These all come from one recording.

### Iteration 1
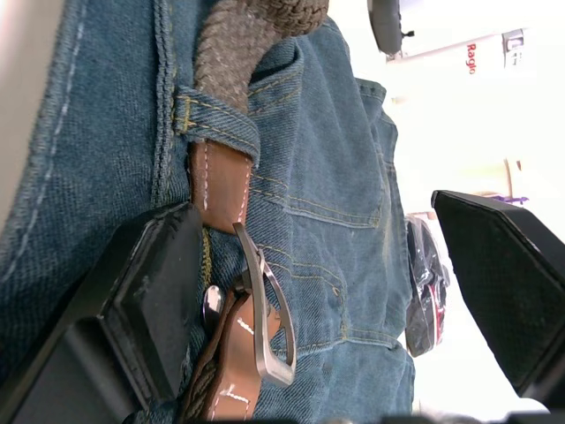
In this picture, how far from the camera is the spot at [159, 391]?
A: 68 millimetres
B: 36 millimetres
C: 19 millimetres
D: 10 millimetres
A: 68 millimetres
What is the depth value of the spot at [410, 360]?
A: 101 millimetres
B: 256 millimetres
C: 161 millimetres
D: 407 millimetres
D: 407 millimetres

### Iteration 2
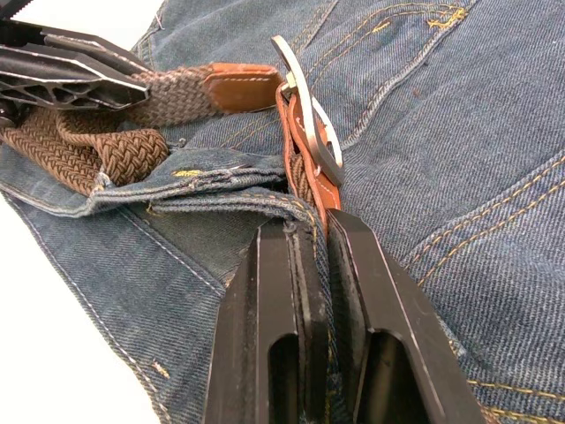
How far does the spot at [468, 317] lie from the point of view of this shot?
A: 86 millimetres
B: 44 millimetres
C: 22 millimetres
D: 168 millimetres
A: 86 millimetres
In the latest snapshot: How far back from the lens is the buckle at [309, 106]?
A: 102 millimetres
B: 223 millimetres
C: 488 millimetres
A: 102 millimetres
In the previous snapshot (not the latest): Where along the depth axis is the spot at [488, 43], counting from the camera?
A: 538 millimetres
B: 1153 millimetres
A: 538 millimetres

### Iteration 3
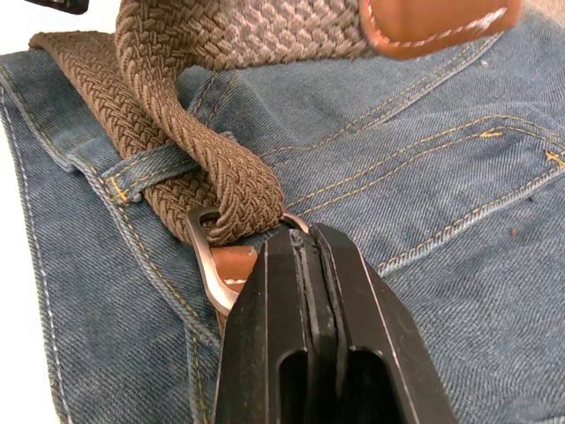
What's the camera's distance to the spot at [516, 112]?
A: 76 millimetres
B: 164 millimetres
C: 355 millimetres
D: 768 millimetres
B: 164 millimetres
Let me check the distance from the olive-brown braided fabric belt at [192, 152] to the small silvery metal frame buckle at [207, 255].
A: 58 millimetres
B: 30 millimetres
B: 30 millimetres

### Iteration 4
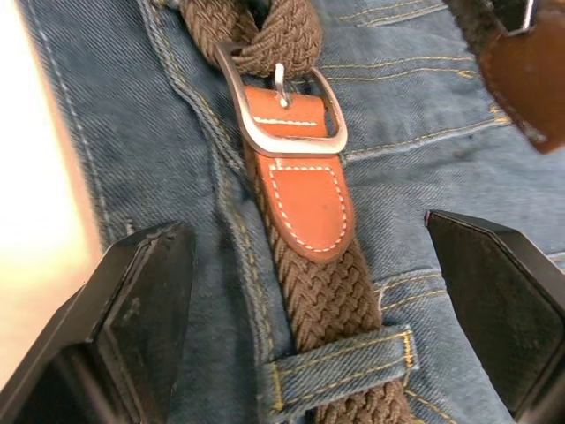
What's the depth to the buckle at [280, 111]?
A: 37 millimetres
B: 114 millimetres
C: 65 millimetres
B: 114 millimetres
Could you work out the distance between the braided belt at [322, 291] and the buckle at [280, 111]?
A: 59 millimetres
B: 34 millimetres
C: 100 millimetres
A: 59 millimetres
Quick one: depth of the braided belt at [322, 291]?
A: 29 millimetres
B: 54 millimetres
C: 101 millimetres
C: 101 millimetres
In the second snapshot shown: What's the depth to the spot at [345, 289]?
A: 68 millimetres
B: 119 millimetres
A: 68 millimetres
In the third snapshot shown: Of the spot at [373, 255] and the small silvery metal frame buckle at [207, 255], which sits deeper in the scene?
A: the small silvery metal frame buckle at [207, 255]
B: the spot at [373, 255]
B: the spot at [373, 255]
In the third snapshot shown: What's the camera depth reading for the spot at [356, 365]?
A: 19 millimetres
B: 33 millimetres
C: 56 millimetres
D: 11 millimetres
C: 56 millimetres
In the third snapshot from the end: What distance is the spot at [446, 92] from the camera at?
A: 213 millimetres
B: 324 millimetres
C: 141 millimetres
C: 141 millimetres
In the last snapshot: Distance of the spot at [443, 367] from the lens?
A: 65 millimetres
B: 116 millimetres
B: 116 millimetres
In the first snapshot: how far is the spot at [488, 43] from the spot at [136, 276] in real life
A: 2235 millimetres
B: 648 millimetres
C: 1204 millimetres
B: 648 millimetres
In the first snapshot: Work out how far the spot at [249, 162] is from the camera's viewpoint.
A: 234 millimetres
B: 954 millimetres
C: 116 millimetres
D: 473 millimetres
C: 116 millimetres
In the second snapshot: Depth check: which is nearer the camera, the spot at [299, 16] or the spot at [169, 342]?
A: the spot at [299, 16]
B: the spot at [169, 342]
B: the spot at [169, 342]
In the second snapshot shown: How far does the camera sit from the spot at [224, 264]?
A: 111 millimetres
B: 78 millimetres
A: 111 millimetres
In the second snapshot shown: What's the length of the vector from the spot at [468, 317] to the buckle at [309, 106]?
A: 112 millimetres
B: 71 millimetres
B: 71 millimetres
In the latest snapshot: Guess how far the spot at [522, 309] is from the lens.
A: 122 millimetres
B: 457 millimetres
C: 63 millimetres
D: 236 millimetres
C: 63 millimetres
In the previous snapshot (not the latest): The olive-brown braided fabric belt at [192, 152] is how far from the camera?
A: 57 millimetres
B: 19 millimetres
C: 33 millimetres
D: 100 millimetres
D: 100 millimetres
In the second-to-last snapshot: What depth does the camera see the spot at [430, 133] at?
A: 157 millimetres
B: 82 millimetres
A: 157 millimetres
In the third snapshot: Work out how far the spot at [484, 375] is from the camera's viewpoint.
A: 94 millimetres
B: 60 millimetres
A: 94 millimetres
